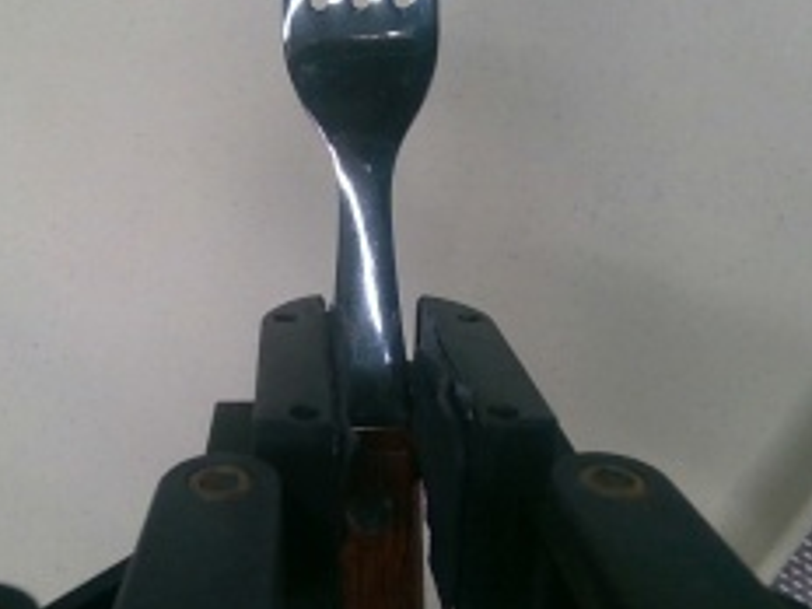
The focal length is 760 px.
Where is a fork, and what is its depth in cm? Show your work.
Position in the image: (355, 47)
Endpoints: (360, 5), (360, 425)
Size in pixels = 425 - 5 = 420 px
Real size ≈ 5.2 cm
Depth = focal length × real size / size in pixels = 760 × 5.2 / 420 = 9.4 cm
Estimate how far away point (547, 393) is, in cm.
15.3
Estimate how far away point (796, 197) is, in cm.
14.0
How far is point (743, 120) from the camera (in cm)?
14.3
